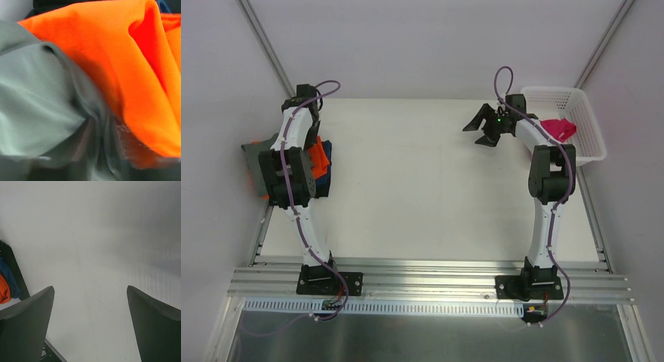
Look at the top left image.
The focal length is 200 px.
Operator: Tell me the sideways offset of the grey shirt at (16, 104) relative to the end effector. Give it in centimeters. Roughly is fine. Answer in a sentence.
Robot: The left/right gap between the gripper fingers and the grey shirt at (16, 104) measures 6 centimetres to the left.
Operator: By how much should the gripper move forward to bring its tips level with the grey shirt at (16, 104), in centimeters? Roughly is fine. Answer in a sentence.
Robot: In the pointing direction, the distance still to close between the jaws and the grey shirt at (16, 104) is 1 centimetre.
